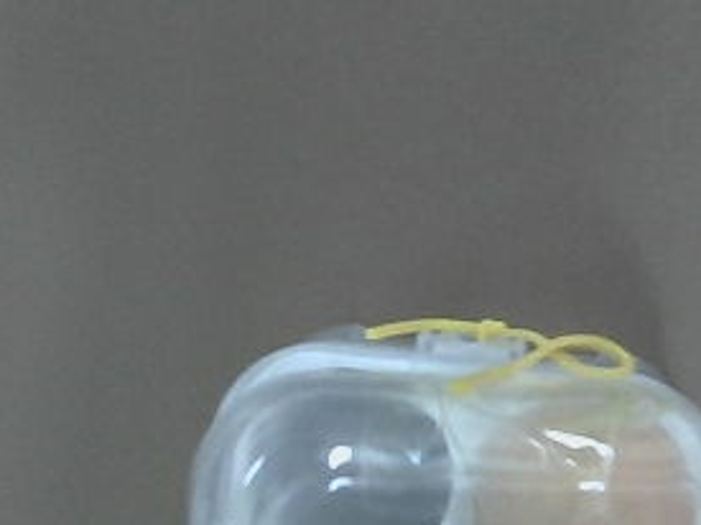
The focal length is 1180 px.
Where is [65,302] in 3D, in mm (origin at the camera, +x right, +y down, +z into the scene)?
(-67, 9, 279)

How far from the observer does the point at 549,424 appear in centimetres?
22.1

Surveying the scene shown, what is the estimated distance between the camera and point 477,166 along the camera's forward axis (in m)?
0.260

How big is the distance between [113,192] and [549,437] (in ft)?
0.386

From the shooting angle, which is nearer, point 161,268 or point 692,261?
point 692,261

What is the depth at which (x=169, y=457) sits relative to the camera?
0.280 meters

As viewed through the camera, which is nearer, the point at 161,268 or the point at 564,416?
the point at 564,416

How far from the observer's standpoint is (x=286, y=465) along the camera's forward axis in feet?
0.802

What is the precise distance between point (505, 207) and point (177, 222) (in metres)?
0.075

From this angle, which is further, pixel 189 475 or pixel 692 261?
pixel 189 475

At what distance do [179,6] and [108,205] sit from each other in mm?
48

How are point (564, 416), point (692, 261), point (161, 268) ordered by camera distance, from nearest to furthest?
point (564, 416) → point (692, 261) → point (161, 268)

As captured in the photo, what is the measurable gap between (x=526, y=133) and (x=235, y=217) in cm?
6.8

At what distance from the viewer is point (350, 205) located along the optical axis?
26.6cm

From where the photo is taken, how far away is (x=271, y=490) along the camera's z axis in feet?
0.807

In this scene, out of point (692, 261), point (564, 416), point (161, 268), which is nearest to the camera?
point (564, 416)

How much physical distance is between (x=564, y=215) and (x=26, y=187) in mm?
124

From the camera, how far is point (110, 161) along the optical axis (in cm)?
27.4

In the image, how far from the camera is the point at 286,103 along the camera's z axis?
265 millimetres

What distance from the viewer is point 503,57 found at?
0.256 meters

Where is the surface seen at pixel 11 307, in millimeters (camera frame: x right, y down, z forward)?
(-80, 11, 282)

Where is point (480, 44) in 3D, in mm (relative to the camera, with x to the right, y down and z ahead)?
(28, -48, 257)

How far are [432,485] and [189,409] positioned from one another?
6.7 cm
